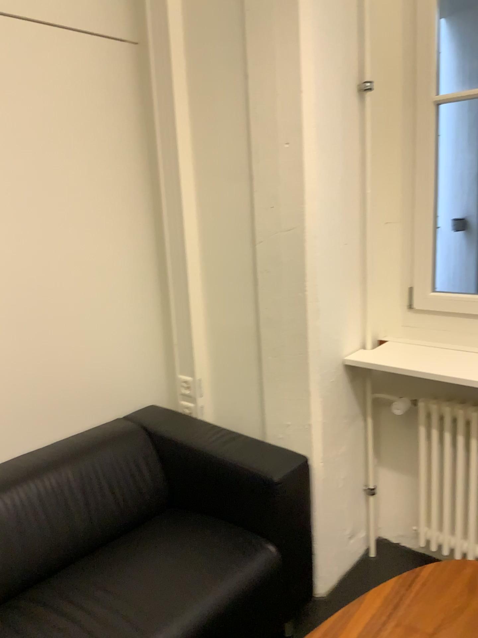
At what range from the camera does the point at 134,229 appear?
2.21m

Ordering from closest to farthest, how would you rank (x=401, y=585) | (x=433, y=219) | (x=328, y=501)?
(x=401, y=585) < (x=328, y=501) < (x=433, y=219)

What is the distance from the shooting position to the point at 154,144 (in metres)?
2.16

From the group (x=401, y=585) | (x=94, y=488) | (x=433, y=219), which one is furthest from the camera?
(x=433, y=219)

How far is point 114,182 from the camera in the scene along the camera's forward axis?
2117mm

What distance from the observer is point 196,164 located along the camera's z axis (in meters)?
2.06

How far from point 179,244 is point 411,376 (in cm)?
102

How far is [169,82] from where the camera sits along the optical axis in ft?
6.57

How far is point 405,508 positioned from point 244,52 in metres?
1.93

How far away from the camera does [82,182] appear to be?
6.59ft

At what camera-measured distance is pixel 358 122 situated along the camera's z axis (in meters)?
1.91

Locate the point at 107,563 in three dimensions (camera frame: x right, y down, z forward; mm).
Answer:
(-426, 816, 1729)

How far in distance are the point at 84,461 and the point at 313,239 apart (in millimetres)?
1112

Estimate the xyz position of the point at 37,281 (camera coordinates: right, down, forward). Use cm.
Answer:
(-72, -11, 191)

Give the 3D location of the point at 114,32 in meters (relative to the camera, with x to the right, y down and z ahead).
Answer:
(-0.48, -1.09, 2.07)

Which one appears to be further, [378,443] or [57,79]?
[378,443]

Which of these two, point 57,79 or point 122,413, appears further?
point 122,413

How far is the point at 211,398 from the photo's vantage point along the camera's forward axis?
2.29 meters

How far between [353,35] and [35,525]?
1929 millimetres

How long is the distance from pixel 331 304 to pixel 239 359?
484mm

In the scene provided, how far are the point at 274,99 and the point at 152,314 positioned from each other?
1.02m

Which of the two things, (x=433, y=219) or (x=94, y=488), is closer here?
(x=94, y=488)

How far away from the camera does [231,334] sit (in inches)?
84.6
